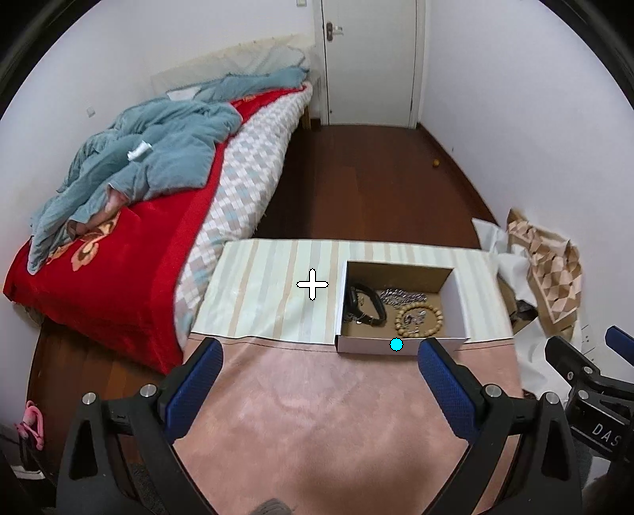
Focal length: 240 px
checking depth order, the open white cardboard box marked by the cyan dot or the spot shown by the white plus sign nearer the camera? the open white cardboard box marked by the cyan dot
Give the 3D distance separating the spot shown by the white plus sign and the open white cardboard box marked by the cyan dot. 178 millimeters
